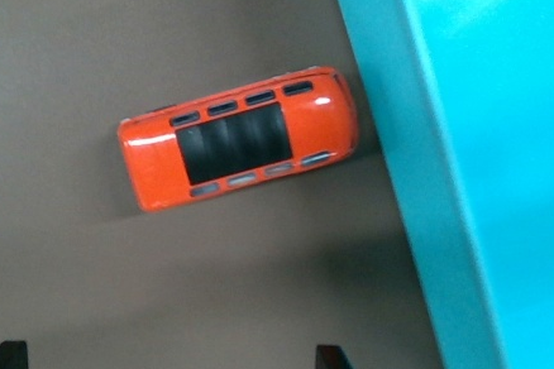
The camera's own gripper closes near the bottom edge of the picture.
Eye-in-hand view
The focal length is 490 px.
With a tolerance of 5 cm, is the gripper pointed at the small orange-red toy bus near 282,125? Return a boolean.

false

Given the gripper's current pointing direction, how far ahead of the fingertips is the small orange-red toy bus near 282,125?

around 7.6 cm

